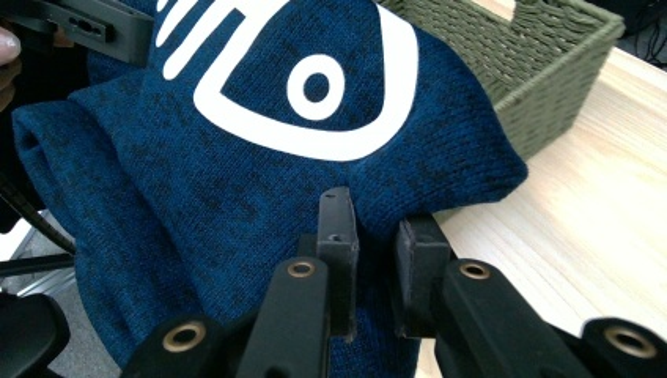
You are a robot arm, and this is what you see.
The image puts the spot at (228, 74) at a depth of 5.6 inches.
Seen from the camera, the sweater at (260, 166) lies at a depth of 5.3 inches.
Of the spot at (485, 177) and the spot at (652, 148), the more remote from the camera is the spot at (652, 148).
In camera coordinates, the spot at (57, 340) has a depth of 13.3 inches.
